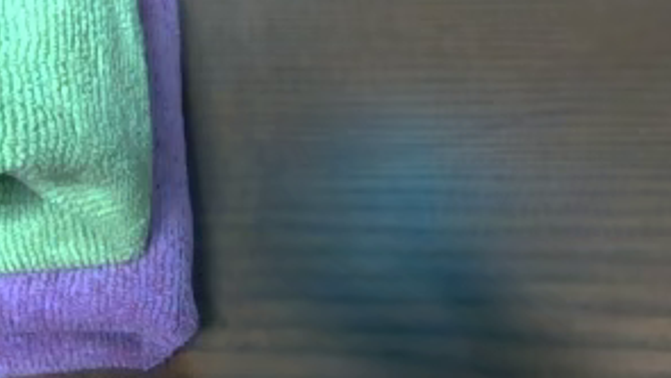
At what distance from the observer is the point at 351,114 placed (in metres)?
0.231

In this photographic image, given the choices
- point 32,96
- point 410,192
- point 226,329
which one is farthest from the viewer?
point 410,192

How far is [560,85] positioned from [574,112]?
1.1cm

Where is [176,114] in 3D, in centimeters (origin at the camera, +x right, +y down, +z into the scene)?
(-4.4, -2.0, 20.0)

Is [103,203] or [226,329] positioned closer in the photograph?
[103,203]

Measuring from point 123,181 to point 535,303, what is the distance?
0.113m

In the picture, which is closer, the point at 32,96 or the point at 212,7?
the point at 32,96

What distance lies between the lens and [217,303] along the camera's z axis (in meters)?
0.196

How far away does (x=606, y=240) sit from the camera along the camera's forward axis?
21.2cm

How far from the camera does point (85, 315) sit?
6.46 inches

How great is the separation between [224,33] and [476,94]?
85 mm

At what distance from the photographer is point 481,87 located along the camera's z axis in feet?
0.787

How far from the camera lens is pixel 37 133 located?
0.132 metres

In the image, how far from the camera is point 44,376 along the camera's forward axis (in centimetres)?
18.2

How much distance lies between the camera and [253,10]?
25.4cm

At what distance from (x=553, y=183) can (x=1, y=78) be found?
0.154 metres

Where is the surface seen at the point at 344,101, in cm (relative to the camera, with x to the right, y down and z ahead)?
(0.2, -2.7, 23.4)

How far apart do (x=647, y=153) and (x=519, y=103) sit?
4.0cm

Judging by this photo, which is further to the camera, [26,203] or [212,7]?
[212,7]

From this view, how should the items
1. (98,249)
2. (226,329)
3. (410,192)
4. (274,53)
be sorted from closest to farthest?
(98,249) → (226,329) → (410,192) → (274,53)

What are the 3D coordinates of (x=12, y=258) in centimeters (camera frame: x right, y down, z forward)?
(-7.1, 1.5, 15.6)

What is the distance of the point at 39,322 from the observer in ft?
0.536

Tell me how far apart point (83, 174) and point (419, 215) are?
10.2 cm
